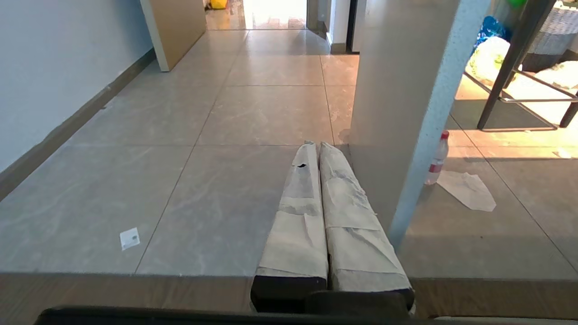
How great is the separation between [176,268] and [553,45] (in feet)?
7.686

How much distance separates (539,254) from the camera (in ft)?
2.788

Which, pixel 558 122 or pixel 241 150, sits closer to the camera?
pixel 241 150

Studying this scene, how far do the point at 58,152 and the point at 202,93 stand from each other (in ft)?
2.468

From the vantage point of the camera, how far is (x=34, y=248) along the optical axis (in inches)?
34.99

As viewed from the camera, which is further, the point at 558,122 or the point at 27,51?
the point at 558,122

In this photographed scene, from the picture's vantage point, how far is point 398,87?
625 millimetres

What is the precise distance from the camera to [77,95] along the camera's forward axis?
141.9 cm

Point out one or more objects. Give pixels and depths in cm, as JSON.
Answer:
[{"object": "table leg", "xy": [498, 88], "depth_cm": 122.7}]

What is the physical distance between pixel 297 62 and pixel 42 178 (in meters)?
1.568

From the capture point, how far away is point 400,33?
0.602 m

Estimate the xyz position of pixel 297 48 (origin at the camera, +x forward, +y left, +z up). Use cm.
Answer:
(228.7, -7.8, 94.4)

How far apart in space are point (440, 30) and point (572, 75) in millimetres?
1902

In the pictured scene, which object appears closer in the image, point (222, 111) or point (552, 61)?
point (222, 111)

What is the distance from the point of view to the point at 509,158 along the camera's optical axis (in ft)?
3.897

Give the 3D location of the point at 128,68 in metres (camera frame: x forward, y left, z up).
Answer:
(1.828, 0.996, 0.627)

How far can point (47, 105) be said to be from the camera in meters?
1.251

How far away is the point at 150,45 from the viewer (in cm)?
210.5
